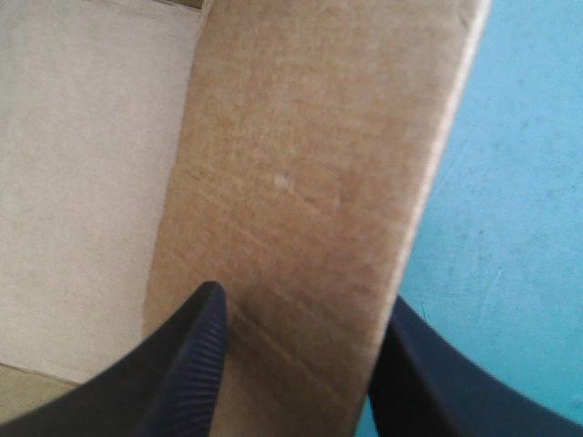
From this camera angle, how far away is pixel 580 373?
0.644 feet

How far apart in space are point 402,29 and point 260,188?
5.5 centimetres

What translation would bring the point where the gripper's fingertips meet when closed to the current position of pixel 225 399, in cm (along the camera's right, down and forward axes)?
(-2.0, 2.5, 0.6)

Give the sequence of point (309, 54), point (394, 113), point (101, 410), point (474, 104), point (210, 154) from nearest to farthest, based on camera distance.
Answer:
point (101, 410) < point (394, 113) < point (309, 54) < point (210, 154) < point (474, 104)

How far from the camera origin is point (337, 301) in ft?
0.313

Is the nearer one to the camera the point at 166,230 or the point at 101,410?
the point at 101,410

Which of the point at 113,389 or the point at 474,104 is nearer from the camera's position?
the point at 113,389

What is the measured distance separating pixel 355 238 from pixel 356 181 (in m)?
0.012

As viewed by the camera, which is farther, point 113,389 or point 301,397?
point 301,397

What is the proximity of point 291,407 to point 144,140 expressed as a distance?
137mm

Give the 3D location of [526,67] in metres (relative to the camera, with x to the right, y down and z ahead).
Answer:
(0.096, -0.053, 0.186)

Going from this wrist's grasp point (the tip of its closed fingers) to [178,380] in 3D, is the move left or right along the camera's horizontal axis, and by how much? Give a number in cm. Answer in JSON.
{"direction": "left", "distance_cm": 2.0}

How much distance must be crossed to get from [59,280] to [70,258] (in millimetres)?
12

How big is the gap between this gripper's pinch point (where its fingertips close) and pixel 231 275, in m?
0.022

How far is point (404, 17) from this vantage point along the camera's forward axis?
8.7 centimetres

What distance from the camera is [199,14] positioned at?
7.54 inches

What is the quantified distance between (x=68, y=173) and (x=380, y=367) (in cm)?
16.5

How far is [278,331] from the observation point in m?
0.110

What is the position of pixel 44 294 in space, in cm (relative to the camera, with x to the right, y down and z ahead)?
(-11.5, 4.5, 21.1)

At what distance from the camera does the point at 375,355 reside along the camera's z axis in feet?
0.298

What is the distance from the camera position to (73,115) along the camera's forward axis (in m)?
0.201

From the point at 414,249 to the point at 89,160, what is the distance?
14.9cm

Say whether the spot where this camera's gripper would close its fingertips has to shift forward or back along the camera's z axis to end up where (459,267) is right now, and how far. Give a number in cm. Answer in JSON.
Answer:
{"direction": "forward", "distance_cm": 7.3}

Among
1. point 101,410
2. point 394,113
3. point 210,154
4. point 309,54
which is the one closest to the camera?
point 101,410

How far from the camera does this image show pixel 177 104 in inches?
7.76

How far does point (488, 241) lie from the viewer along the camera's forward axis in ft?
0.635

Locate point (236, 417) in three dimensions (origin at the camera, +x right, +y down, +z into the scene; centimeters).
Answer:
(-1.5, 6.0, 12.4)
